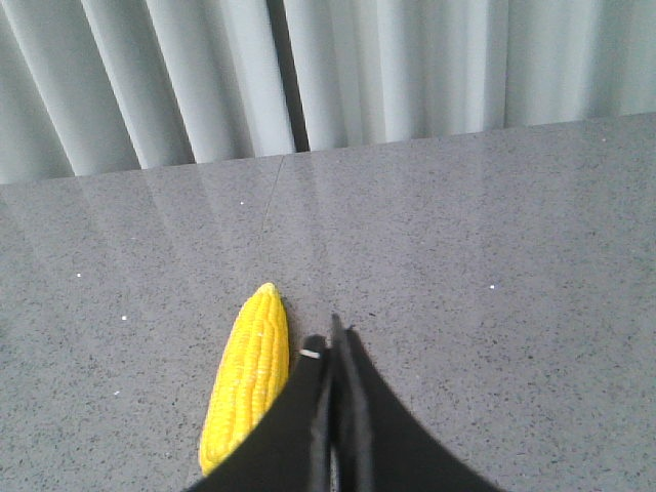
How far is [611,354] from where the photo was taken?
0.36 m

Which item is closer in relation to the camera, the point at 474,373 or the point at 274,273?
the point at 474,373

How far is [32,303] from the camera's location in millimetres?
513

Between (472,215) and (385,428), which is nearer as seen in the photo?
(385,428)

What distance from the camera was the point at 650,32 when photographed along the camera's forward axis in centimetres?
63.4

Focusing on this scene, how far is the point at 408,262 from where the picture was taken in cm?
48.4

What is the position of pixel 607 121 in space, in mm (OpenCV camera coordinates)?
(378, -151, 681)

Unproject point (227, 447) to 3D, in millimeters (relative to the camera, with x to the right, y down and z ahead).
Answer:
(-55, 120, 287)

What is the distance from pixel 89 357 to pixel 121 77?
17.10 inches

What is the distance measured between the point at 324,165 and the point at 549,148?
288 millimetres

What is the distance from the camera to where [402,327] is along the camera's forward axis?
1.357 ft

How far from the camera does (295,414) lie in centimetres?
8.0

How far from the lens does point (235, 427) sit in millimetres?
295

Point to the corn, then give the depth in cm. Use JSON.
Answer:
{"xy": [249, 373], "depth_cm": 32.8}

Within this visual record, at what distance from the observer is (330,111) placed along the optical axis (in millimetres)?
744

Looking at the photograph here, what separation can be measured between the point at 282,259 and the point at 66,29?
0.47 m

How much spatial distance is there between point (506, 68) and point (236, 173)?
0.40 m

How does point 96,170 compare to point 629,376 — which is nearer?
point 629,376
